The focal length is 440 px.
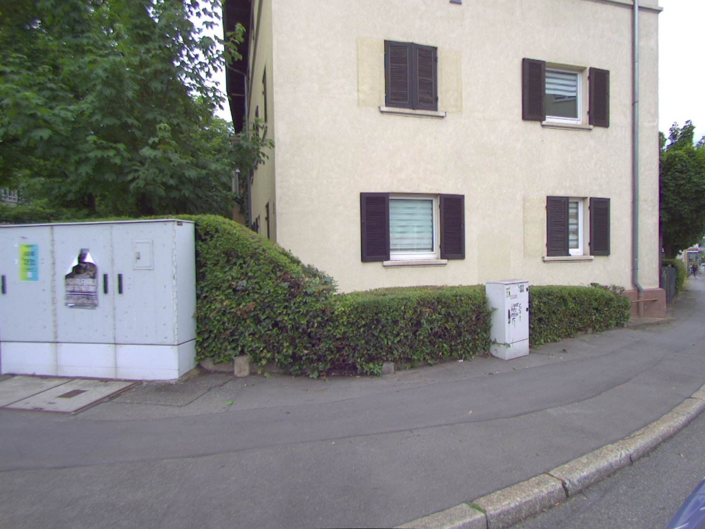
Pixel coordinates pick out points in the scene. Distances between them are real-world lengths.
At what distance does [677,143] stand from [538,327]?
12.6 m

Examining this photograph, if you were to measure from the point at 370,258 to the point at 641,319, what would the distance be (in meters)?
6.13

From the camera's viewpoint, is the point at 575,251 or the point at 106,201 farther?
the point at 575,251

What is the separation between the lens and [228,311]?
4.96m

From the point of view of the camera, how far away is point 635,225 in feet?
33.7

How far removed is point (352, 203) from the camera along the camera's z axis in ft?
27.7

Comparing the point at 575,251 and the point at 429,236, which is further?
the point at 575,251

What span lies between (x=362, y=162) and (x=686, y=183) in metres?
11.3

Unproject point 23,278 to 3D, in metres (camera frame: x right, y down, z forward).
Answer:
(-3.82, 0.16, 5.22)

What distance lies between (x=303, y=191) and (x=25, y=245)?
4.32 metres

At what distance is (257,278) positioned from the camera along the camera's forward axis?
16.0 feet

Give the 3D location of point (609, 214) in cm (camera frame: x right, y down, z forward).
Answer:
(600, -111, 999)

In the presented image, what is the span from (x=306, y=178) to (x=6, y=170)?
30.3ft

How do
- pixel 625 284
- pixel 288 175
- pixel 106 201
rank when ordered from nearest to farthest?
pixel 106 201 < pixel 288 175 < pixel 625 284

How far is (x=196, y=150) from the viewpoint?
686 centimetres

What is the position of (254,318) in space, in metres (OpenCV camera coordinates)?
(-1.10, 0.59, 5.00)

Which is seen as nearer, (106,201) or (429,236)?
(106,201)

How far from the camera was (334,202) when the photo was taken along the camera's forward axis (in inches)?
330

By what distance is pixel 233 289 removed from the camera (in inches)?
199

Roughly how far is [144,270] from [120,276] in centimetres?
30

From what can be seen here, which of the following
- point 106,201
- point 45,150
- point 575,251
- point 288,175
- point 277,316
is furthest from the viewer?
point 575,251

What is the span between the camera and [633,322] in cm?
911

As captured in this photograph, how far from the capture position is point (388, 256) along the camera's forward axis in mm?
8610
